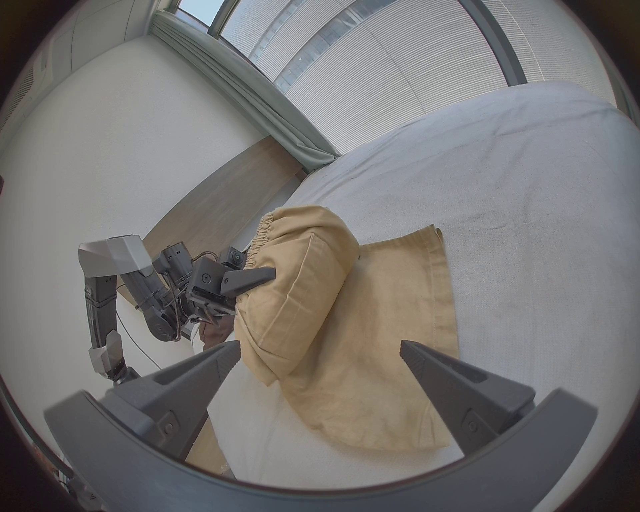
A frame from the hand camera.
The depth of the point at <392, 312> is 193 millimetres.
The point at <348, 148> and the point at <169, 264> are 1347 millimetres apart.
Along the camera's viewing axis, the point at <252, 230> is 1065 millimetres out.
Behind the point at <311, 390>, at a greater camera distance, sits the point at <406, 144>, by 336 millimetres.
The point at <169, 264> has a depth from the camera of 205 millimetres.
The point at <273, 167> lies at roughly 1197 millimetres from the camera.
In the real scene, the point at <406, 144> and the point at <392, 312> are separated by 625 millimetres, point to point.
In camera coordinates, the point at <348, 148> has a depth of 1170 millimetres.
